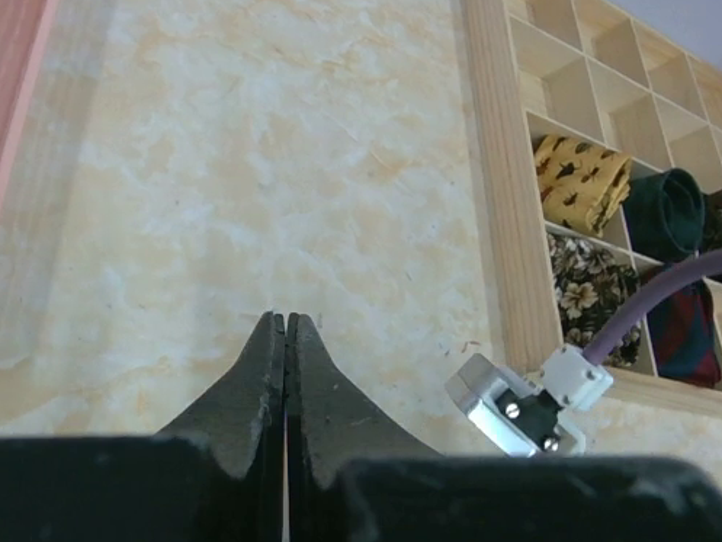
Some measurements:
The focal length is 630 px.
Along the viewing direction, how far away is the point at x=297, y=234 (cm)? Approximately 42.1 cm.
I need the actual distance from the point at x=345, y=278 to the point at x=491, y=329, not the on-screen one. Measure in cm. Approximately 13.7 cm.
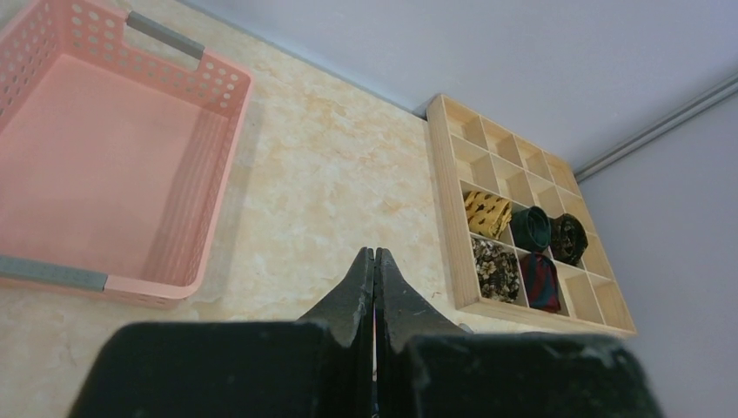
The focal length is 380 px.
Along the viewing direction, how far away is the point at x=620, y=292 (cm)? Approximately 78.8 cm.
I need the actual distance from the point at x=20, y=271 to the point at x=620, y=292, not the on-screen one. Measure in cm. Approximately 93.9 cm.
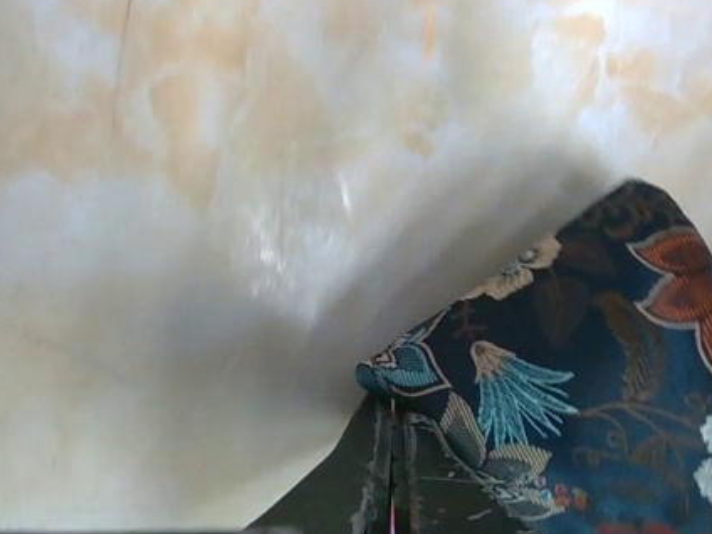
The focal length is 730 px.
Along the viewing direction, how far away is the point at x=24, y=47 (cm)? Approximately 10.8 cm.
I need the actual distance from the point at x=128, y=516 to the point at x=491, y=447, not the on-screen one. Measure in cm. Approximately 6.7 cm.
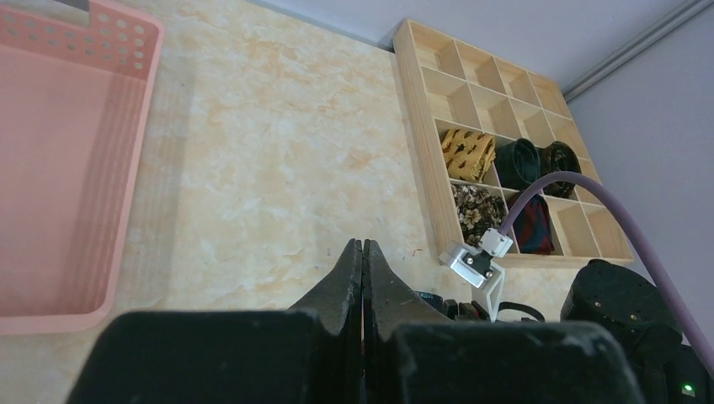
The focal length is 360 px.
Along the viewing direction, how far away is the point at x=349, y=257 (cm)? Approximately 12.5 cm.
I need the actual distance from the point at x=312, y=114 to the point at x=19, y=101, not the on-screen one. Measure in cm. Approximately 30.7 cm.
